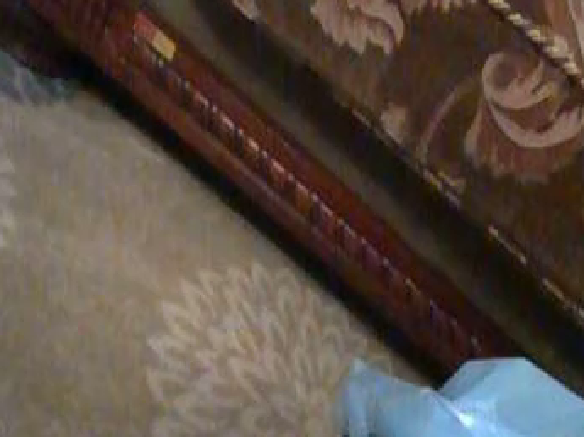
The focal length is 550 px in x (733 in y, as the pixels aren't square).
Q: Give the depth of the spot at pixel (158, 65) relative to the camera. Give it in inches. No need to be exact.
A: around 29 in
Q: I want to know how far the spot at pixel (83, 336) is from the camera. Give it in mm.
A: around 589 mm
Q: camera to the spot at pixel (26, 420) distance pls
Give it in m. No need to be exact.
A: around 0.50 m
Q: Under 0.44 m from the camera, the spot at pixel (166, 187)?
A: nope
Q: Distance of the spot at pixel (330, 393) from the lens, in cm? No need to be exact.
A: around 74 cm
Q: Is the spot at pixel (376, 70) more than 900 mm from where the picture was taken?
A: nope
